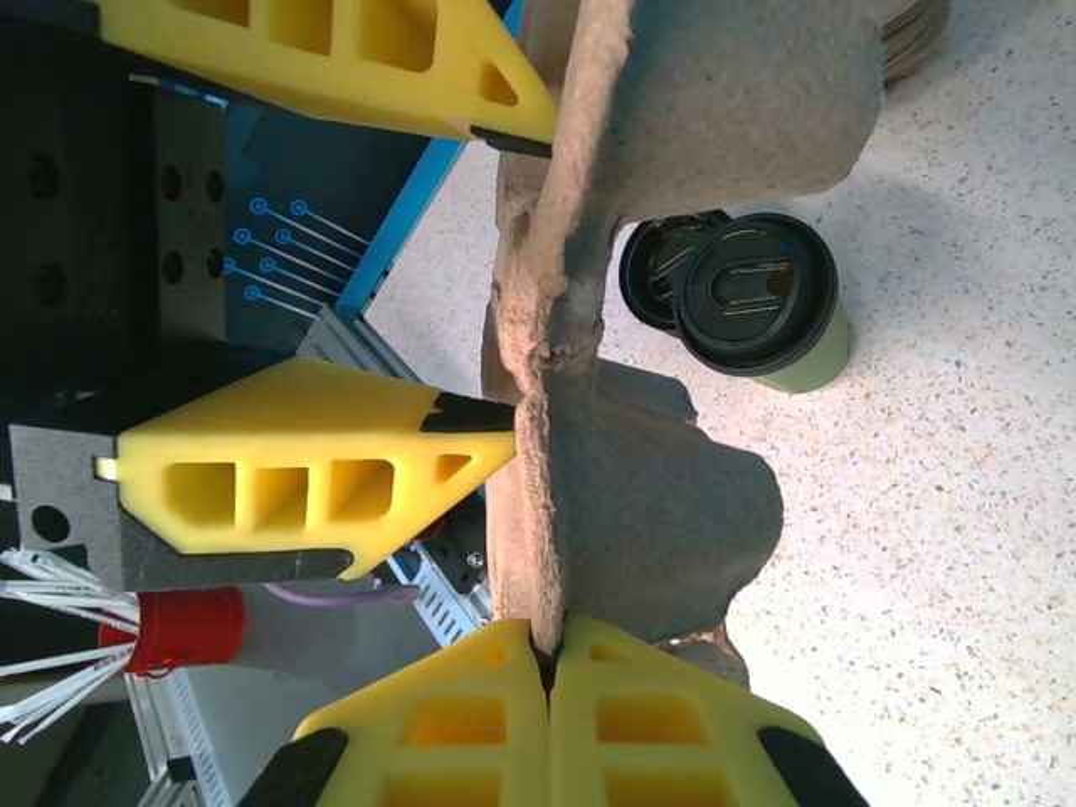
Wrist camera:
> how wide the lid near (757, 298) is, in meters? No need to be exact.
0.08 meters.
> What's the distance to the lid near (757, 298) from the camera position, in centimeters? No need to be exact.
34 centimeters.
